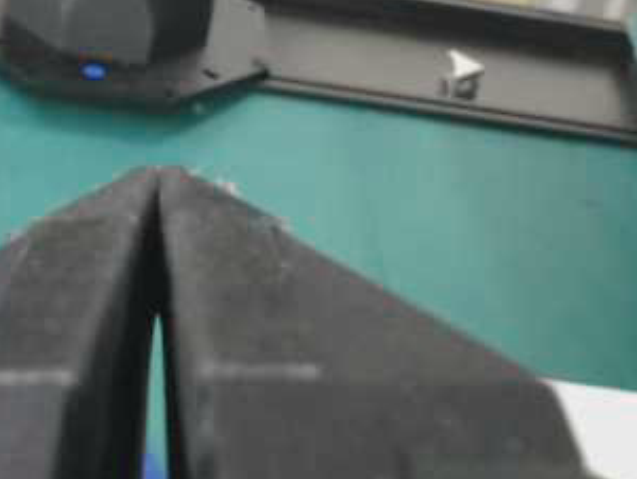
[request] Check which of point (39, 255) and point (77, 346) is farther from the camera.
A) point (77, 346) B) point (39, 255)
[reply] B) point (39, 255)
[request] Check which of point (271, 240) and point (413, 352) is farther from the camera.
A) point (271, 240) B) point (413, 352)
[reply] A) point (271, 240)
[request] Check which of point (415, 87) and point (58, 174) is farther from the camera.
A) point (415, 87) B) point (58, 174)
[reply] A) point (415, 87)
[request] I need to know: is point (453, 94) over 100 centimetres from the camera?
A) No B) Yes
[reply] A) No
